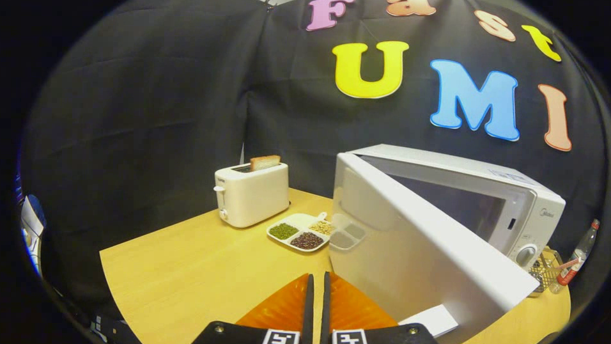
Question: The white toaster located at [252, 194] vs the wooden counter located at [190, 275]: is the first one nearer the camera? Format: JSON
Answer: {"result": false}

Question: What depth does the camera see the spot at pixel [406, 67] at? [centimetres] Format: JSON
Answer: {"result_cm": 61.5}

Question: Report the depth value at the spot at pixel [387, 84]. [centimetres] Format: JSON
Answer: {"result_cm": 67.0}

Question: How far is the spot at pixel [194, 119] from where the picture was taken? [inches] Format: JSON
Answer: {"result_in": 30.8}

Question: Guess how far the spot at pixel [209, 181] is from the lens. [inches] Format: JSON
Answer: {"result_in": 35.6}

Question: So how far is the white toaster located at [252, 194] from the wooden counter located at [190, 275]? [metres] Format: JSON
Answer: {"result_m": 0.280}

